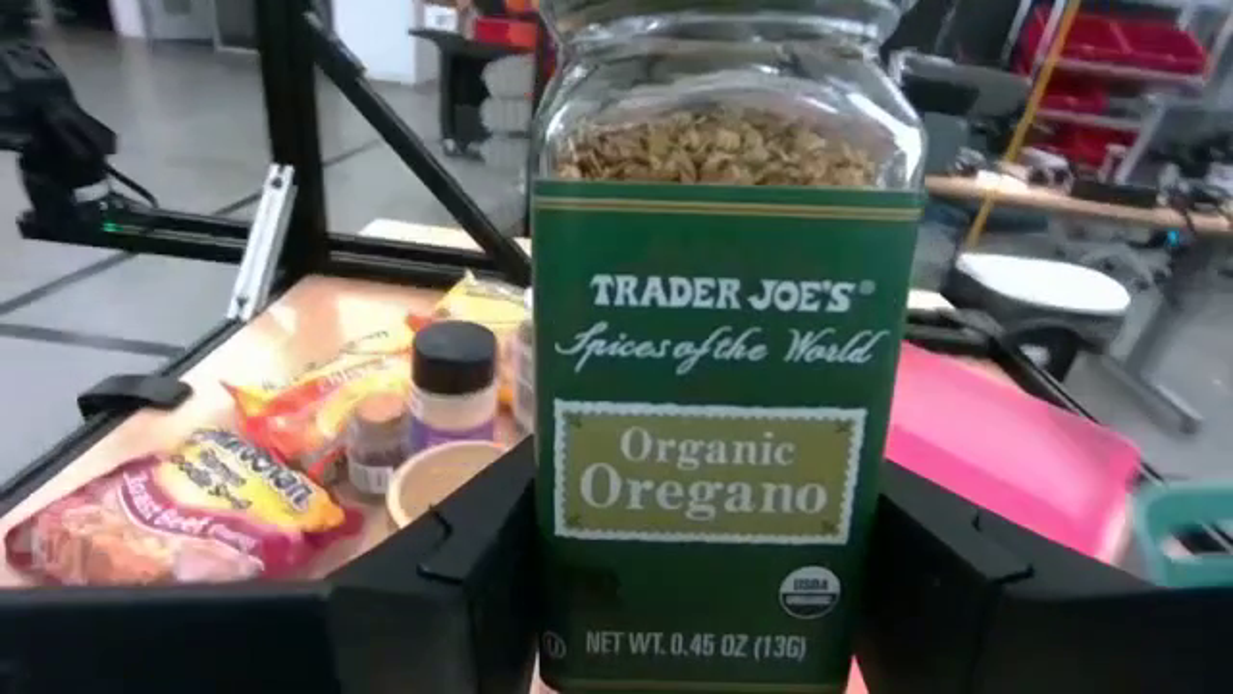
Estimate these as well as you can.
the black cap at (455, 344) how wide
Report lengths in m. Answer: about 0.042 metres
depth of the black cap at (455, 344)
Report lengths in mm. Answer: about 325 millimetres
